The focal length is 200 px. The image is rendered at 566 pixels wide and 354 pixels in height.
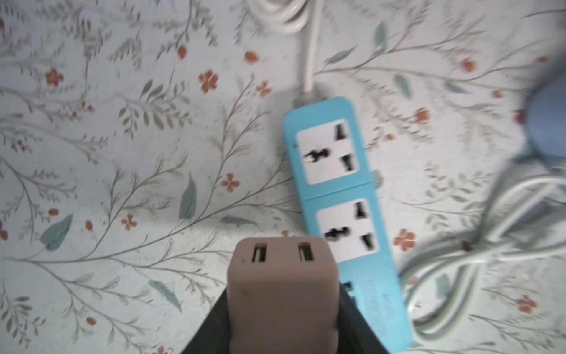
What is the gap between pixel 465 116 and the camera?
0.521 feet

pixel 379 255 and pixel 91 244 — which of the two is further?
pixel 91 244

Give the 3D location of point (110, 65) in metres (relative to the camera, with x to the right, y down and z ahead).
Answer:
(-0.142, -0.086, 0.163)

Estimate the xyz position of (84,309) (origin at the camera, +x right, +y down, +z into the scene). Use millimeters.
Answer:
(-161, 100, 160)

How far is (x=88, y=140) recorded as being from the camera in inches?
6.40

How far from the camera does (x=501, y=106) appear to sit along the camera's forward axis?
0.159m

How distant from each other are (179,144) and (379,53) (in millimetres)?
176

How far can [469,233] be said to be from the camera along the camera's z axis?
0.157 m

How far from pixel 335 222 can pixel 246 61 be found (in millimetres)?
136

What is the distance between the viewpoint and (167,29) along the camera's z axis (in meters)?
0.163

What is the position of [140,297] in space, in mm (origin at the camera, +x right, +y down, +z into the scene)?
(-115, 90, 159)

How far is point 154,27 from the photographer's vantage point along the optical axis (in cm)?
16.4

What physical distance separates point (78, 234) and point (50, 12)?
0.568 feet

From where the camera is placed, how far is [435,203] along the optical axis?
158mm

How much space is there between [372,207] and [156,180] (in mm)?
164

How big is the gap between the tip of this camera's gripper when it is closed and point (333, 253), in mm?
48

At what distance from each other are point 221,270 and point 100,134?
0.144m

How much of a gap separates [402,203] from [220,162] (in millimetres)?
149

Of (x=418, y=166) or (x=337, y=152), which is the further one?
(x=418, y=166)

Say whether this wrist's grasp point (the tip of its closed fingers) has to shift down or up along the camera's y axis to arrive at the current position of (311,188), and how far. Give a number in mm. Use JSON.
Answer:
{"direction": "up", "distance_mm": 44}

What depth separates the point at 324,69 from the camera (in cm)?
16.1

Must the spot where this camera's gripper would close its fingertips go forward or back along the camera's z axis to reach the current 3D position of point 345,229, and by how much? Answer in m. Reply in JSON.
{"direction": "forward", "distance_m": 0.035}

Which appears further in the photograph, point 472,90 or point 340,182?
point 472,90

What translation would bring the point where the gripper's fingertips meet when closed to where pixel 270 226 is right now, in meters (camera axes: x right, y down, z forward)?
(-0.010, -0.014, 0.065)

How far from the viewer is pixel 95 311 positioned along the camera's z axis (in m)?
0.160
